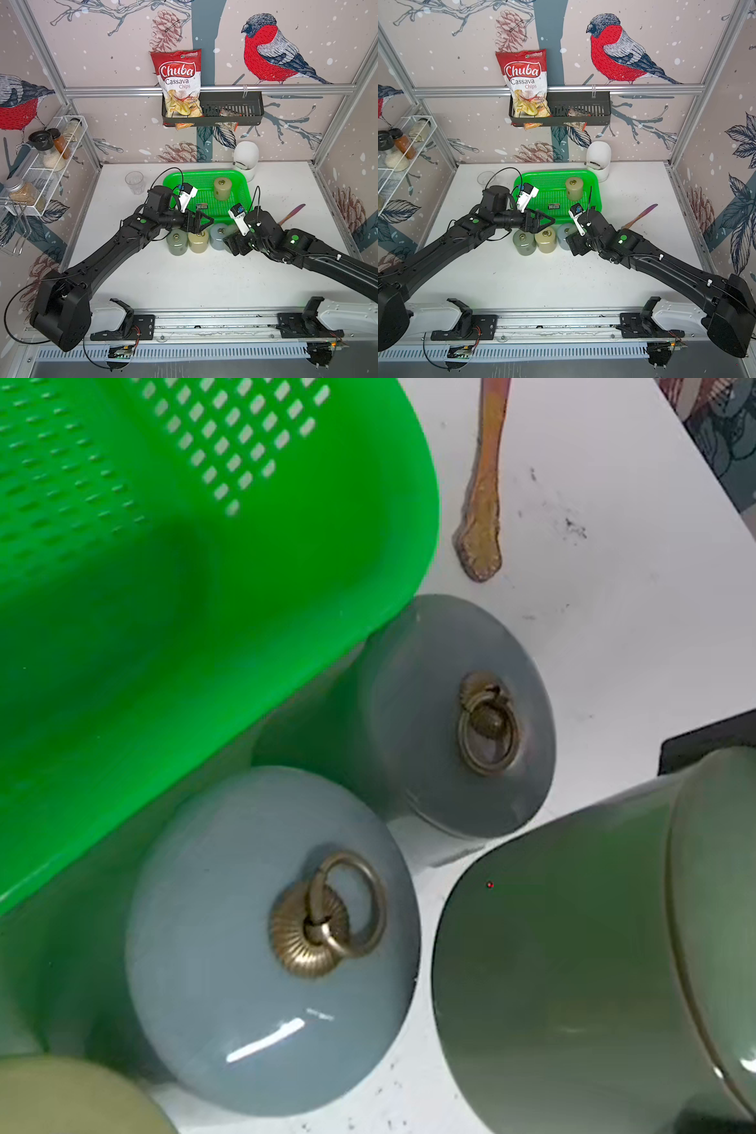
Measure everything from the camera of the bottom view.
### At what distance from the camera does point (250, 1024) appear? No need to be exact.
21cm

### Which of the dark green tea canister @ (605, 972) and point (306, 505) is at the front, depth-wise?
The dark green tea canister @ (605, 972)

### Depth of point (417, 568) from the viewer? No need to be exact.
28cm

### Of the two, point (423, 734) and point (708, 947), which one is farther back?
Point (423, 734)

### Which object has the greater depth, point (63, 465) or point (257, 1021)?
Point (63, 465)

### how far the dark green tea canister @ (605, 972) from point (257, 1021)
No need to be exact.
8cm

